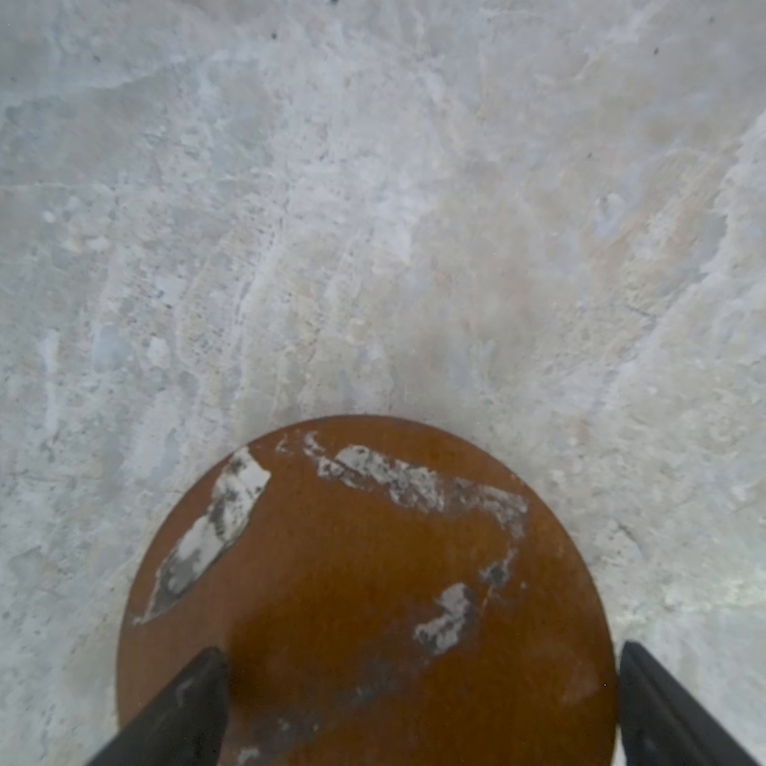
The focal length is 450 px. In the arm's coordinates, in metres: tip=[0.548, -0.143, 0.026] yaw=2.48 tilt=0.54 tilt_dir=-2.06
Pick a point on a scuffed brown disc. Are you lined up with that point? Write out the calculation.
Scuffed brown disc: pixel (398, 606)
Where the gripper would land: (409, 676)
Gap right in the picture ≈ -0.003 m
Gap up in the picture ≈ 0.013 m
Picture right, in the arm's axes = (cos(yaw), sin(yaw)) = (cos(2.48), sin(2.48)) = (-0.789, 0.614)
Picture up, in the arm's axes = (-sin(yaw), cos(yaw)) = (-0.614, -0.789)
Move = gap right · picture right + gap up · picture up = -0.003 · (-0.789, 0.614) + 0.013 · (-0.614, -0.789) = (-0.006, -0.012) m
Goal = tip + move = (0.548, -0.143) + (-0.006, -0.012) = (0.542, -0.155) m
Length of the move = √((-0.006)² + (-0.012)²) = 0.013 m
Lined up (within 0.02 m)? 0.013 < 0.02, so yes
